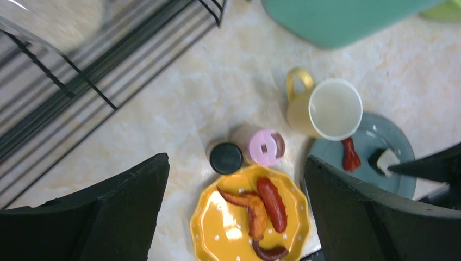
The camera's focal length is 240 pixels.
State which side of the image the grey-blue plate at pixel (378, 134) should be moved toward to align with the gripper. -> left
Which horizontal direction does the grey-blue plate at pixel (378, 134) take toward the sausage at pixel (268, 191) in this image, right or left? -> left
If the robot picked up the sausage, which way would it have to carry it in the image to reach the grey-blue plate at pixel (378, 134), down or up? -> up
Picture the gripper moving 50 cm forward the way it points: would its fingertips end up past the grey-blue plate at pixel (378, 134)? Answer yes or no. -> yes
